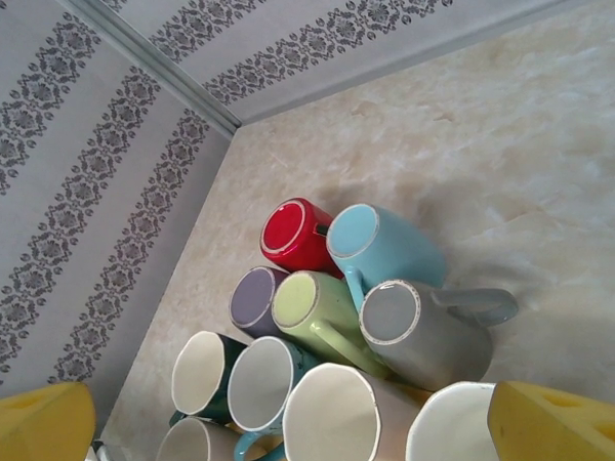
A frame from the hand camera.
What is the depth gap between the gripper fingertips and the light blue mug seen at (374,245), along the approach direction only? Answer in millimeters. about 241 millimeters
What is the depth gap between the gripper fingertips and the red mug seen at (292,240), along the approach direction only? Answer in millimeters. about 336 millimeters
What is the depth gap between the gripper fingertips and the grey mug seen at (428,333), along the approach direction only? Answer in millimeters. about 162 millimeters
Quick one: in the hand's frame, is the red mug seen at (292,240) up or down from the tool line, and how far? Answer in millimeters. 111 millimeters down
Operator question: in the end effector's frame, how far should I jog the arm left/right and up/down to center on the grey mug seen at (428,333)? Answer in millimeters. 99 millimeters right; 105 millimeters down
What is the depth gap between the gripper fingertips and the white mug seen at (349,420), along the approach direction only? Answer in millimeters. about 161 millimeters
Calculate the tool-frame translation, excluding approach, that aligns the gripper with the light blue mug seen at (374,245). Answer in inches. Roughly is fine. 3 inches right; 3 inches down
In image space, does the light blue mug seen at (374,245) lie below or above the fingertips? above
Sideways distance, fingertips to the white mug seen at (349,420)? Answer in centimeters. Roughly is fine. 5 centimeters right
